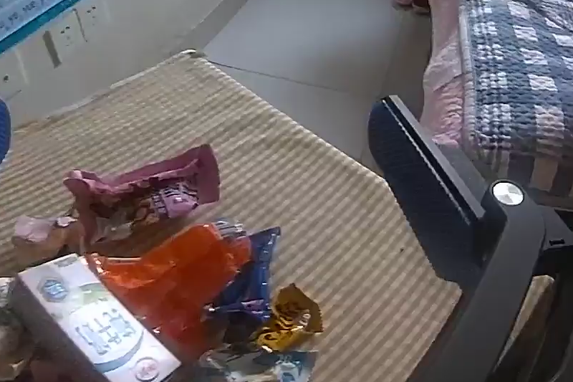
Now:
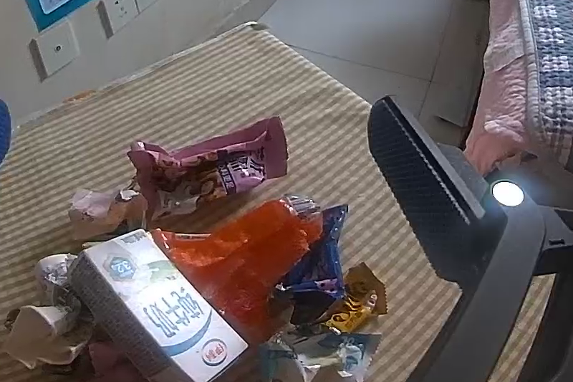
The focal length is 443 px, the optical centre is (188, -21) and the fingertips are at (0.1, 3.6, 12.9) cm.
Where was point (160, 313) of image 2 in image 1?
[92, 333]
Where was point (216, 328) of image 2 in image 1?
[148, 347]
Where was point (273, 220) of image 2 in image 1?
[200, 244]
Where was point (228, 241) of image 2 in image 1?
[158, 265]
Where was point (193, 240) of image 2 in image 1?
[124, 264]
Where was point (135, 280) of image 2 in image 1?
[68, 302]
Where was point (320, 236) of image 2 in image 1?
[249, 258]
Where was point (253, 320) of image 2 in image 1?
[187, 339]
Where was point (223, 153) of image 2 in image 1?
[154, 180]
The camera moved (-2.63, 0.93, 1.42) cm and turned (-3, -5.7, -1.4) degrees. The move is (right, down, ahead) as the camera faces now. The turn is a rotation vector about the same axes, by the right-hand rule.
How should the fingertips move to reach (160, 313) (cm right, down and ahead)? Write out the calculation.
Same point in image 1: (92, 333)
Lens distortion: too large to triangulate
Depth ≈ 20.4 cm
Right of the camera ≈ -1.6 cm
Down from the camera ≈ 19.5 cm
From the fingertips = (right, down, depth) - fingertips = (-1.6, 19.5, 20.4) - (0.1, 3.6, 12.9) = (-1.7, 15.9, 7.5) cm
Between the fingers? no
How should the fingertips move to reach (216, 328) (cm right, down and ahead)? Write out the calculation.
Same point in image 1: (148, 347)
Lens distortion: too large to triangulate
Depth ≈ 20.7 cm
Right of the camera ≈ 1.7 cm
Down from the camera ≈ 21.2 cm
From the fingertips = (right, down, depth) - fingertips = (1.7, 21.2, 20.7) - (0.1, 3.6, 12.9) = (1.6, 17.6, 7.8) cm
Between the fingers? no
